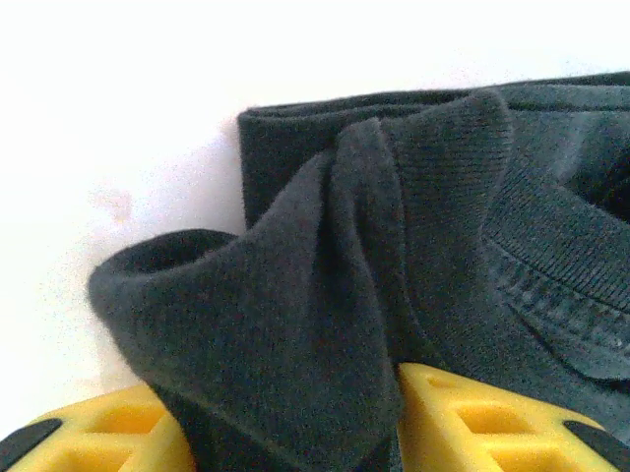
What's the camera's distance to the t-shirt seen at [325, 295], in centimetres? 7.0
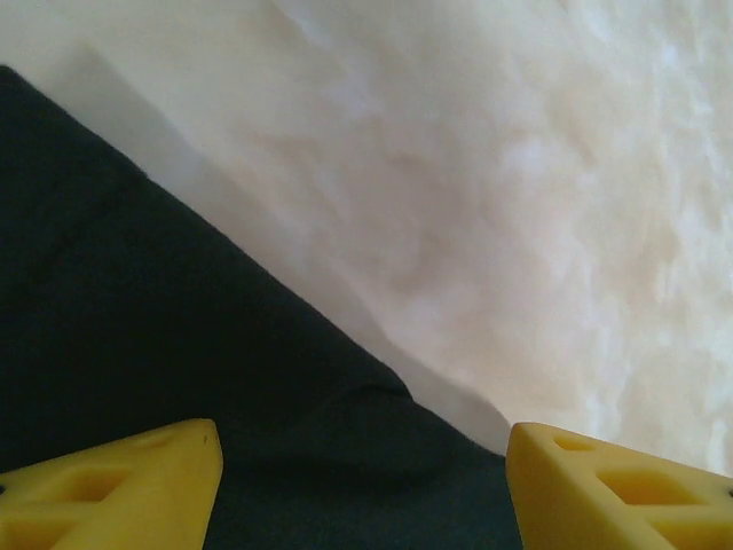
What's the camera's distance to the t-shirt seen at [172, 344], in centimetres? 9.1
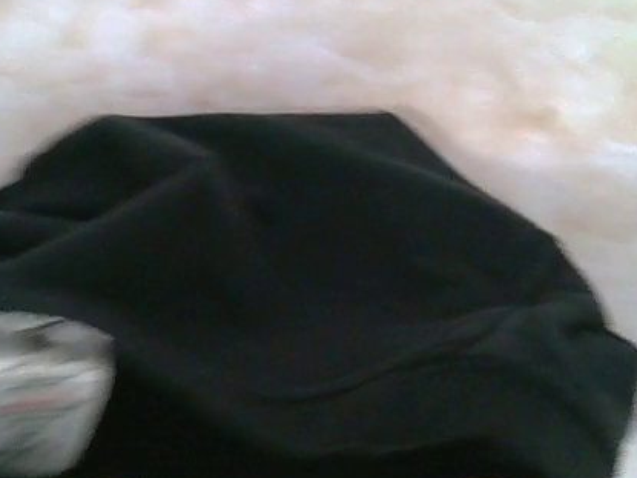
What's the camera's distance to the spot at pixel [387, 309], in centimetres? 20.0
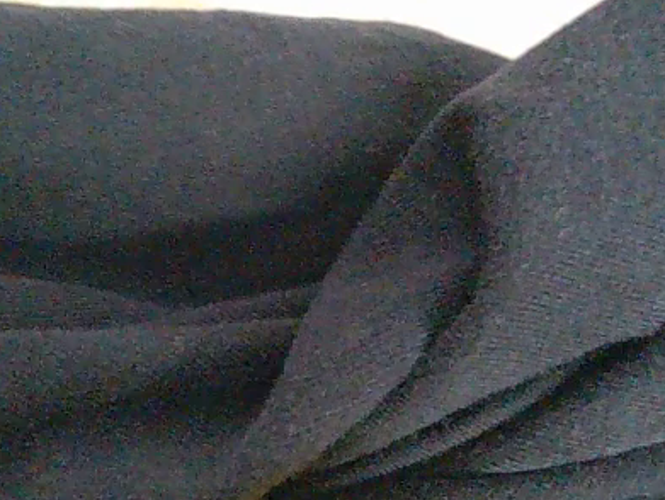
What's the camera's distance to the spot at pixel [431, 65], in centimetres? 12.0
